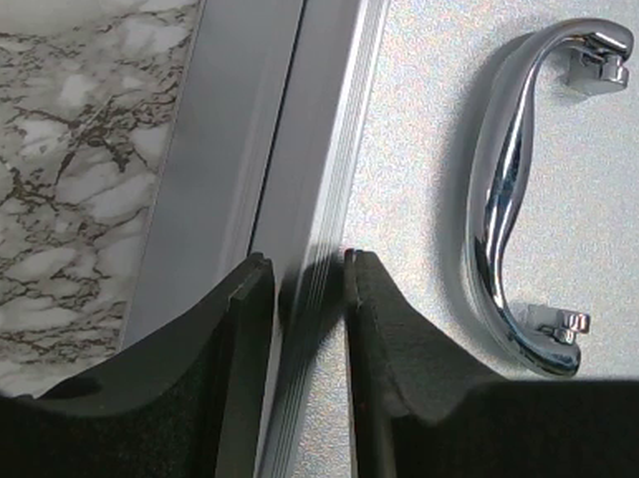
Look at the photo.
Question: depth check: the spot at pixel (x=219, y=392) vs the spot at pixel (x=600, y=22), which is farther
Answer: the spot at pixel (x=600, y=22)

Question: For this image, determine the depth of the spot at pixel (x=459, y=234). Roughly is fine.
Answer: 16cm

Question: the depth at the spot at pixel (x=53, y=83)? Roughly is fine.
Answer: 26cm

Question: Say the depth of the spot at pixel (x=432, y=280). Roughly is fine.
Answer: 16cm

Question: The spot at pixel (x=580, y=184) is how far from the camera? Roughly is fine.
Answer: 18cm

Question: What's the camera's distance to the spot at pixel (x=179, y=372)? Roughly is fine.
Answer: 8cm

